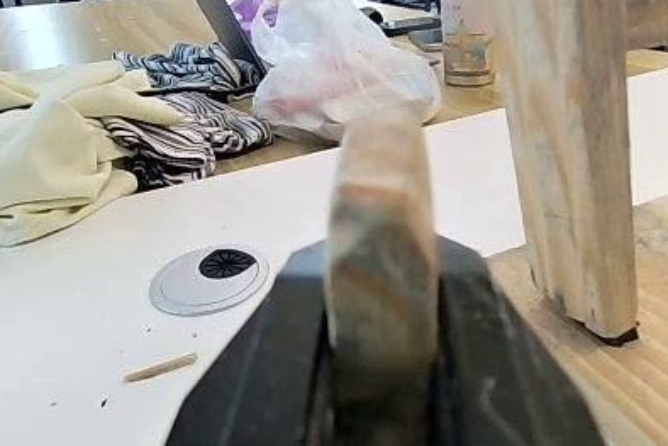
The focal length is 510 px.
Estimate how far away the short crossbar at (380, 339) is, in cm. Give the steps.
True size ≈ 1.3 cm
Opposite edges: (329, 339), (436, 339)
Apparent size = 436 − 329 = 107 px
Depth = focal length × true size / apparent size = 510 × 1.3 / 107 = 6.2 cm
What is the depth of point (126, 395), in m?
0.17
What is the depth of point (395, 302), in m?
0.06
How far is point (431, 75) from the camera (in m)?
0.42
